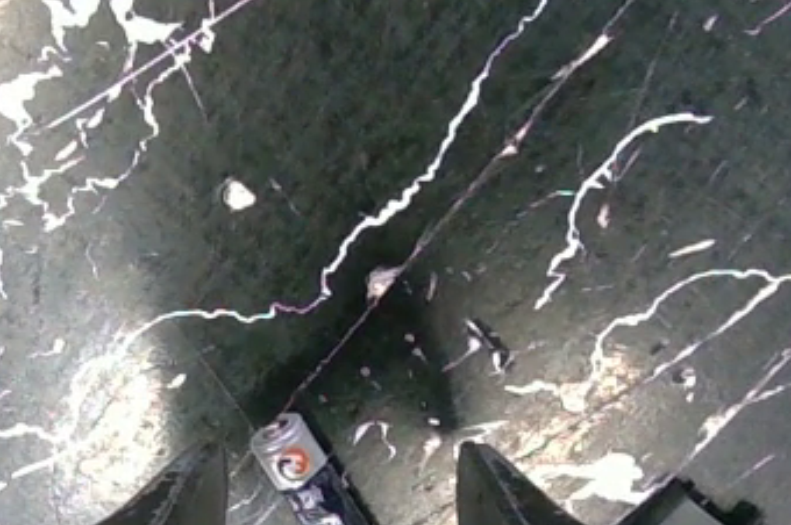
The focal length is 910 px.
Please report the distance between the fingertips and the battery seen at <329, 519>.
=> That's about 1.3 cm.
